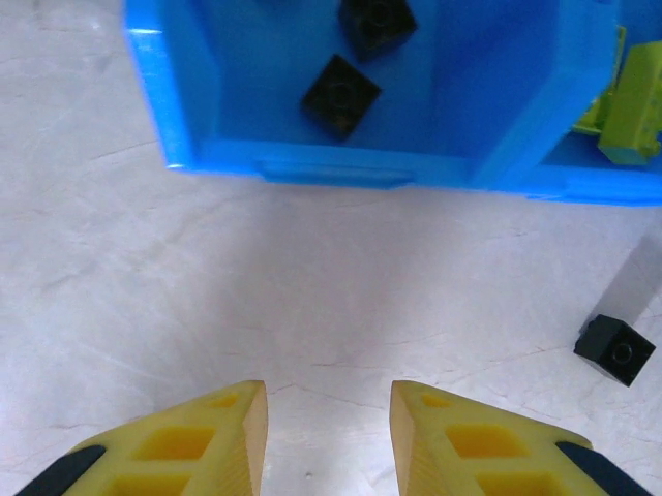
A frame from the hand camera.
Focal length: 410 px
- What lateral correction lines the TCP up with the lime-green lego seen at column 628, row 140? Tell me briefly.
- Around 17.8 cm right.
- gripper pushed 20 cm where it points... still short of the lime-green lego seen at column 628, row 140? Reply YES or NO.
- NO
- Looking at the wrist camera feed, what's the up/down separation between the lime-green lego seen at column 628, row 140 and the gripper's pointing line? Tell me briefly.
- Looks like 2.7 cm up.
